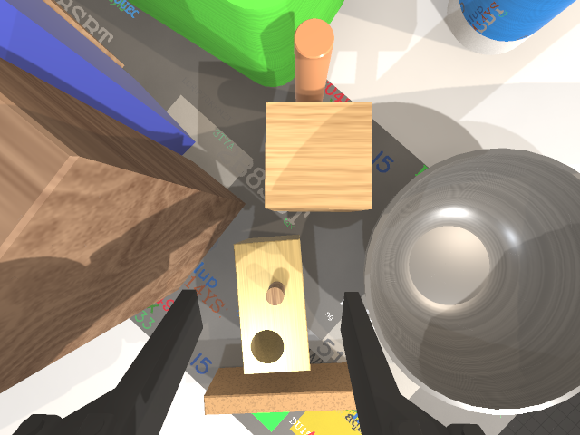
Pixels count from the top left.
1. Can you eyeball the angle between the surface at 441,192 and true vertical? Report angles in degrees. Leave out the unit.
45
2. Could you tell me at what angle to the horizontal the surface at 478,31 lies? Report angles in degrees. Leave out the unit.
89
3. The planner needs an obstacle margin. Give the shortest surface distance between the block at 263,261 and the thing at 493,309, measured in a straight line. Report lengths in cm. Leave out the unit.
4
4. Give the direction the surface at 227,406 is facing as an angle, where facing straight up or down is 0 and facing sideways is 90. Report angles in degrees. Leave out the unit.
0
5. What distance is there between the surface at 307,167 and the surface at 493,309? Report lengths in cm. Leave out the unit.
18
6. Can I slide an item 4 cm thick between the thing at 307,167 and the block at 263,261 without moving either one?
No.
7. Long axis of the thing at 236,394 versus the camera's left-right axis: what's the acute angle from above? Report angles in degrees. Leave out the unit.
4
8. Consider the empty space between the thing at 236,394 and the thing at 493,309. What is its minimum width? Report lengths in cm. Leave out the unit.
3
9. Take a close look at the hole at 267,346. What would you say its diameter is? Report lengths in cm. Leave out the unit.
2
